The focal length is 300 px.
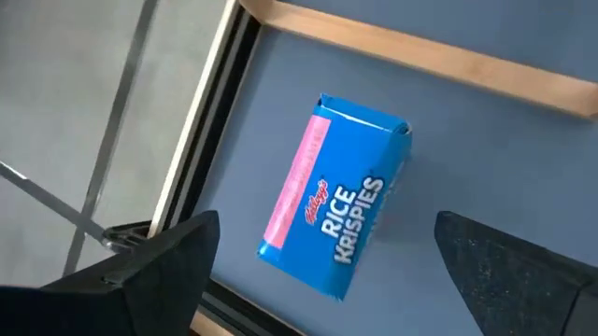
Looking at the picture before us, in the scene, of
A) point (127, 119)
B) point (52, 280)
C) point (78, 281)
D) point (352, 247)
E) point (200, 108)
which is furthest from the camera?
point (52, 280)

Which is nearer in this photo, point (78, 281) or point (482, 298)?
point (78, 281)

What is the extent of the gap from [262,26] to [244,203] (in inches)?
6.11

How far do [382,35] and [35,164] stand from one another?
178.4cm

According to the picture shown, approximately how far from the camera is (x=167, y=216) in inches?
10.35

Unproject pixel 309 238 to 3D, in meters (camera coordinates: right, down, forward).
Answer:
(0.003, 0.026, 0.117)

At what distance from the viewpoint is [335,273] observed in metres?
0.115

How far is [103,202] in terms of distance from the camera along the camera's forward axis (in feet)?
4.252

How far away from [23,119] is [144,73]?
74.6cm

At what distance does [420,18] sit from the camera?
22.5 cm

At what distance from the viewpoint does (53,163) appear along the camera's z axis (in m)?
1.384

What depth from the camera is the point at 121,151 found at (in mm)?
1260

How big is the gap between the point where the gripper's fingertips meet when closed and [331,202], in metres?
0.009

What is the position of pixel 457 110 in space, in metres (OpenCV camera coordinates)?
(0.113, -0.044, 0.218)

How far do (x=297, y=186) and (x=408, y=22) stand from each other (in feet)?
0.589

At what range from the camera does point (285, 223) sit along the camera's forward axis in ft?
0.397

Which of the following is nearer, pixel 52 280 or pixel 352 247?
pixel 352 247

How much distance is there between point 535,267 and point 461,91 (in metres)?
0.181

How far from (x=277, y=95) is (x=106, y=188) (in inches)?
51.83

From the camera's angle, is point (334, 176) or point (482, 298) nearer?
point (482, 298)

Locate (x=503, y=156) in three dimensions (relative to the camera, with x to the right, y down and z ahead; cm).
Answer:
(14.0, -1.0, 20.9)

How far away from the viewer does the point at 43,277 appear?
141.7 centimetres

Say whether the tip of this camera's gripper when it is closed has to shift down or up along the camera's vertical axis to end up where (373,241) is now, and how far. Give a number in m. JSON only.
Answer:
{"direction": "down", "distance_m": 0.036}

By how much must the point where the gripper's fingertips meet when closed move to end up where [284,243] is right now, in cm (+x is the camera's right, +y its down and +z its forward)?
(-1.7, 1.0, 1.1)

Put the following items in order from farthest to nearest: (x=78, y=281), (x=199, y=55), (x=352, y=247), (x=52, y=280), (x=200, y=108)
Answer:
(x=52, y=280), (x=199, y=55), (x=200, y=108), (x=352, y=247), (x=78, y=281)

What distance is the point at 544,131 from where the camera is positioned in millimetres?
201

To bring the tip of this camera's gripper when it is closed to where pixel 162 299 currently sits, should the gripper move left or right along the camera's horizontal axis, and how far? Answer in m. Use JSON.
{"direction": "left", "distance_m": 0.043}
